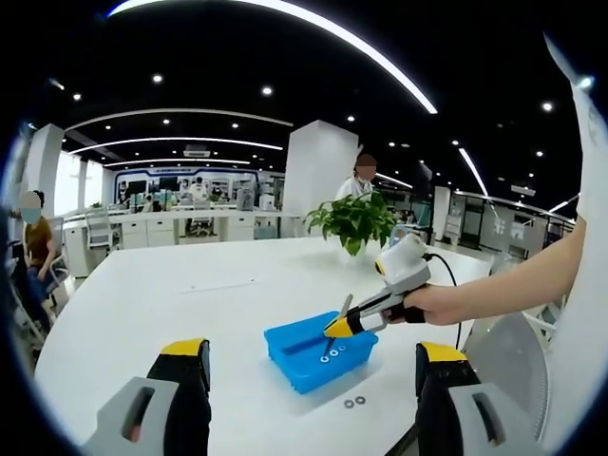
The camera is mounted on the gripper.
depth to the container near column 313, row 357 (inches): 12.7
3D distance between the container near column 313, row 357 and the loose washers near column 357, row 400 (inches): 4.6
the potted plant near column 357, row 221 range from camera (inches): 29.0
lens-to-loose washers near column 357, row 400 distance (inches): 9.0
the potted plant near column 357, row 221 / point column 340, row 344 distance (inches): 19.0
